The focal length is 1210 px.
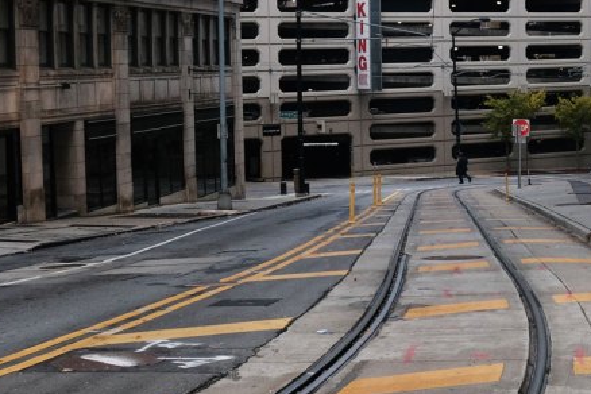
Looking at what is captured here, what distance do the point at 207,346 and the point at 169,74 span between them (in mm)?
34420

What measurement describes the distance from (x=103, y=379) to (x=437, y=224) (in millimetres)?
18335

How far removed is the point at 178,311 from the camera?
1558 cm

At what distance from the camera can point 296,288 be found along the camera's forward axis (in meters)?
17.5

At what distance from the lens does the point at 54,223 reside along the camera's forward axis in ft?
114

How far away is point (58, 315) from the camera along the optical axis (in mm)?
15636

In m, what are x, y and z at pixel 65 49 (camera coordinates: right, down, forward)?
(-7.00, -4.53, 37.56)

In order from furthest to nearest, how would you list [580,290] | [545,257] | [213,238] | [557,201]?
1. [557,201]
2. [213,238]
3. [545,257]
4. [580,290]

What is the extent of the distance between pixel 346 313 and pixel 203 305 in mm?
2122

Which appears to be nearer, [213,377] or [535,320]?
[213,377]

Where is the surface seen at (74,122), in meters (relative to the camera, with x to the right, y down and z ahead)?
(-6.75, -2.31, 37.82)

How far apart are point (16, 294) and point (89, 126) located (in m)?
21.6

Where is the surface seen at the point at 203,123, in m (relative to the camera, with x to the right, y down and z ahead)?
(-3.88, -3.11, 51.55)

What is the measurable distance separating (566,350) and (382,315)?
319 cm

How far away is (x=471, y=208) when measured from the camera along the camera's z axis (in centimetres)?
3590

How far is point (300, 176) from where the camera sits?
198 feet

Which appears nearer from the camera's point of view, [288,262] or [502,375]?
[502,375]

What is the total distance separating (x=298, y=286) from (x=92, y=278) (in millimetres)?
3964

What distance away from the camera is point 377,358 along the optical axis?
12.0m

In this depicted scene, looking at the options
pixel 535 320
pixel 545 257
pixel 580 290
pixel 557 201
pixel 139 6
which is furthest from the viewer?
pixel 139 6

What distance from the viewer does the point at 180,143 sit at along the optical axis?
48853 mm

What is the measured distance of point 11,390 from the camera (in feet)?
36.2

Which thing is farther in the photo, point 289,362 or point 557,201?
point 557,201
